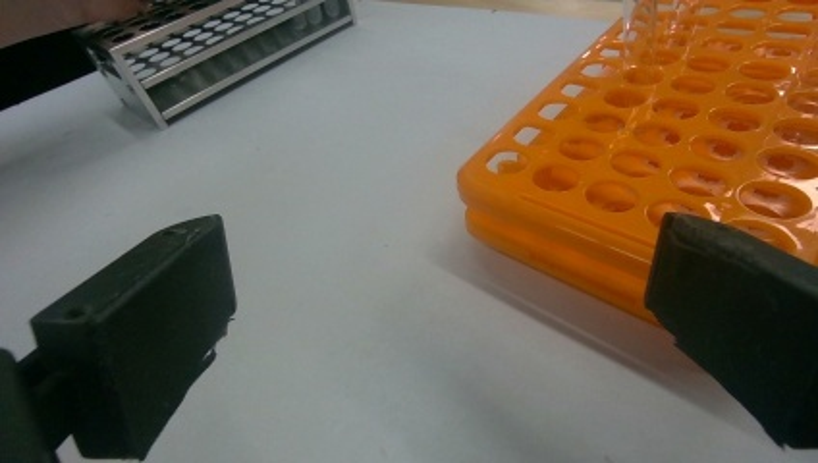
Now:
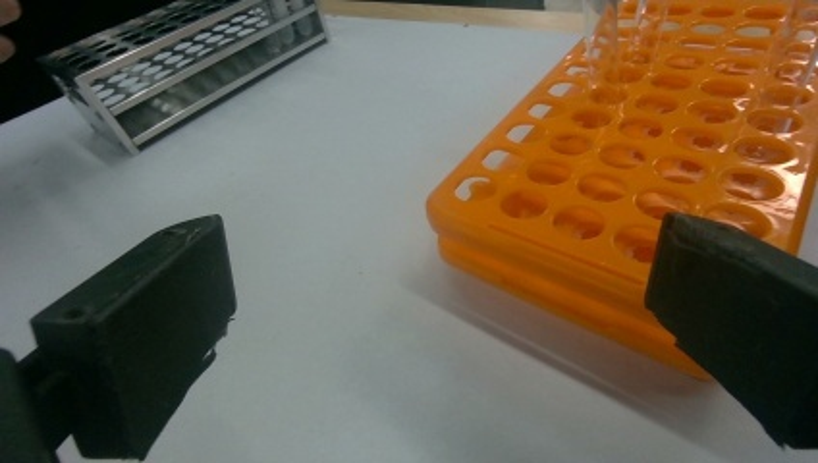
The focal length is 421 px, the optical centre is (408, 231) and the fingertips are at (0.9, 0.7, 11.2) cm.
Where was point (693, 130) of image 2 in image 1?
[731, 110]
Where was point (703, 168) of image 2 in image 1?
[740, 148]
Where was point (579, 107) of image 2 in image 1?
[613, 87]
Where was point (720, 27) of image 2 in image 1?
[761, 12]
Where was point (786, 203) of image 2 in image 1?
out of view
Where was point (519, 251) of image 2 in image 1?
[551, 222]
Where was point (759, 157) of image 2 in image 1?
[799, 137]
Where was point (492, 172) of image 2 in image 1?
[524, 147]
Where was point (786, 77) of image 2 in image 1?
out of view
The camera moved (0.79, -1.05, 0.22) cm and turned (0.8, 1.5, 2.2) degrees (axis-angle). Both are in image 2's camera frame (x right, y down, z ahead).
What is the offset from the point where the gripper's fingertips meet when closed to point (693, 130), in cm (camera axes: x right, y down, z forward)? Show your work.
Same point in image 1: (731, 110)
Lens distortion: small
Corrected for the turn = (731, 110) rotated by (-0.8, -1.5, -2.2) degrees = (708, 107)
Disparity in y = 107 - 130 = -23 px
Pixels from centre = 107 - 231 = -124 px
Depth = (focal length · move down - pixels from centre · move ahead) / disparity = (421 · (-1.05) - (-124) · 0.22) / (-23) = (-442.05 - (-27.28)) / (-23) = -414.77 / (-23) = 18.0 cm
Right of the camera = (x - centre x) · depth / focal length = (693 - 408) · 18.0 / 421 = 12.2 cm
Down from the camera = (y - centre y) · depth / focal length = (130 - 231) · 18.0 / 421 = -4.3 cm
From the fingertips = (right, down, depth) - fingertips = (12.2, -4.3, 18.0) - (0.9, 0.7, 11.2) = (11.3, -5.0, 6.8) cm
If I closed now, would that point be between the fingertips? no
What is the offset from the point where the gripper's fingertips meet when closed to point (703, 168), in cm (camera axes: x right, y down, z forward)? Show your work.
Same point in image 1: (740, 148)
Lens distortion: small
Corrected for the turn = (740, 148) rotated by (-0.8, -1.5, -2.2) degrees = (718, 143)
Disparity in y = 143 - 168 = -25 px
Pixels from centre = 143 - 231 = -88 px
Depth = (focal length · move down - pixels from centre · move ahead) / disparity = (421 · (-1.05) - (-88) · 0.22) / (-25) = (-442.05 - (-19.36)) / (-25) = -422.69 / (-25) = 16.9 cm
Right of the camera ≈ 12.0 cm
Down from the camera ≈ -2.5 cm
From the fingertips = (right, down, depth) - fingertips = (12.0, -2.5, 16.9) - (0.9, 0.7, 11.2) = (11.1, -3.2, 5.7) cm
If I closed now, would that point be between the fingertips? no
